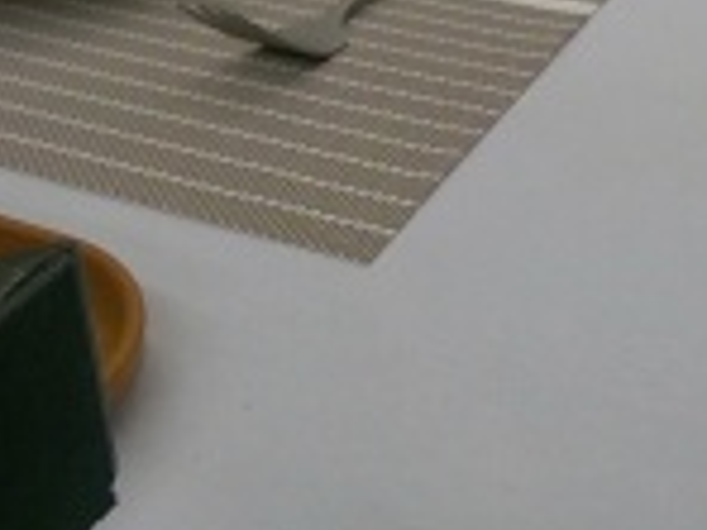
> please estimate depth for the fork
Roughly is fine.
Approx. 327 mm.
